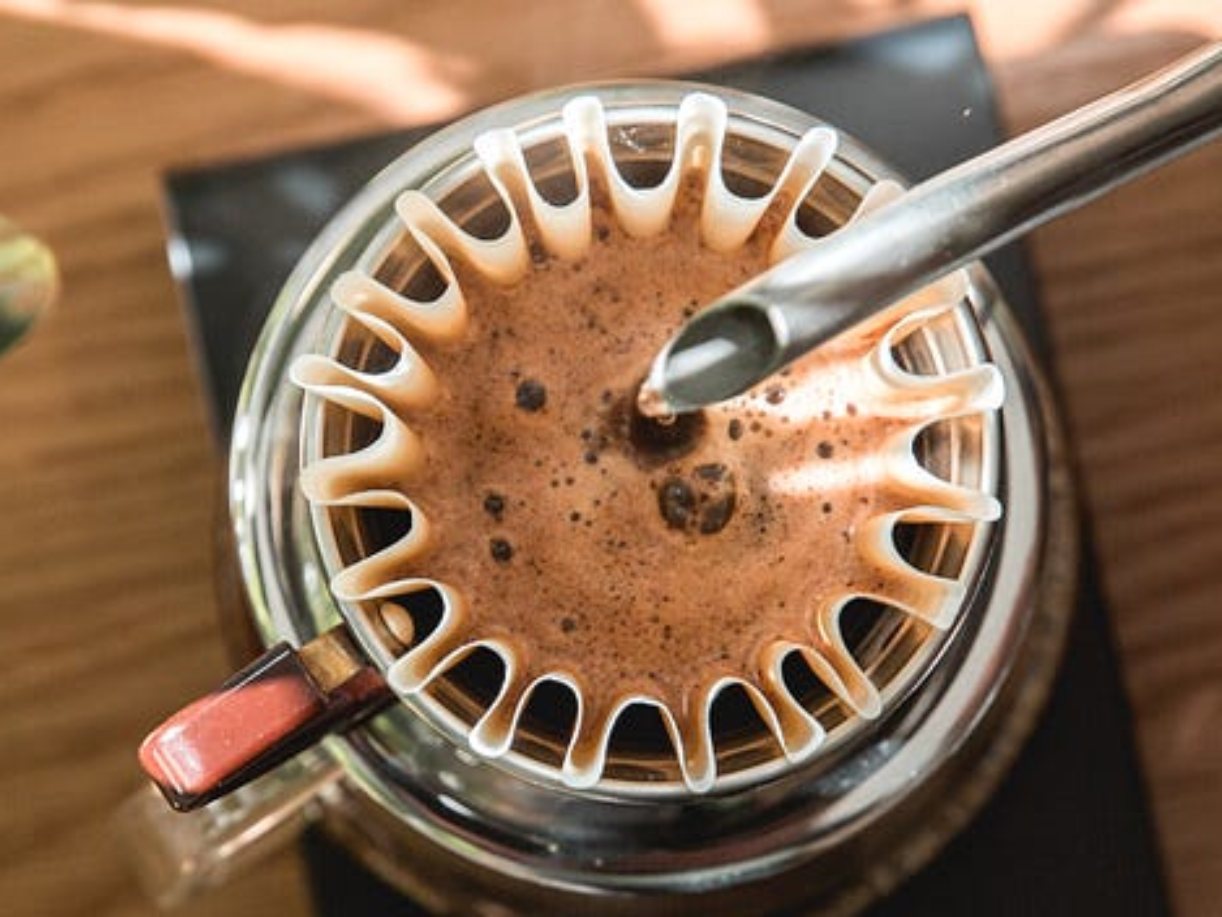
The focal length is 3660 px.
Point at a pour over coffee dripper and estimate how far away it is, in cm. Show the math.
Pixel: (618, 564)
Opposite edges: (131, 819), (1022, 345)
Size in pixels = √((1022 - 131)² + (819 - 345)²) = 1009 px
Physical size ≈ 13.1 cm
Distance = focal length × physical size / size in pixels = 3660 × 13.1 / 1009 = 47.5 cm
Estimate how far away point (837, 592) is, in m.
0.473
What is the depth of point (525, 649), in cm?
47.3
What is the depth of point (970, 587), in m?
0.463
